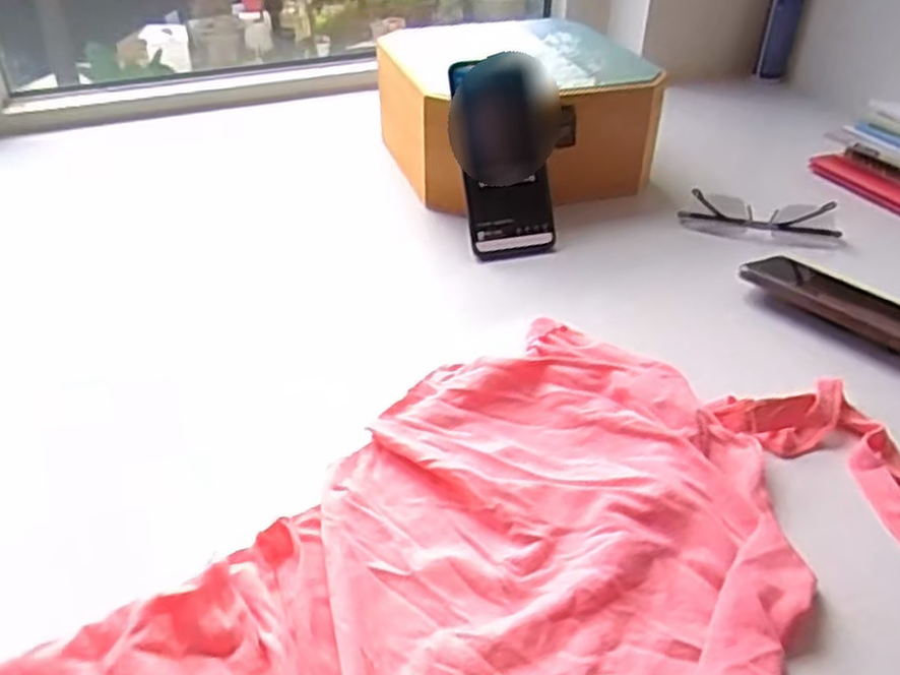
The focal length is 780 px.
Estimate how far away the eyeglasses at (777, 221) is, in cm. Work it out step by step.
Opposite edges: (677, 215), (839, 230)
Physical size across the view ≈ 15.0 cm
Apparent size = √((839 − 677)² + (230 − 215)²) = 163 px
Distance from the camera = focal length × physical size / apparent size = 780 × 15.0 / 163 = 71.8 cm
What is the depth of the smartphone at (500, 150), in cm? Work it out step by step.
Opposite edges: (495, 54), (525, 256)
Physical size across the view ≈ 17.5 cm
Apparent size = √((525 − 495)² + (256 − 54)²) = 204 px
Distance from the camera = focal length × physical size / apparent size = 780 × 17.5 / 204 = 66.9 cm
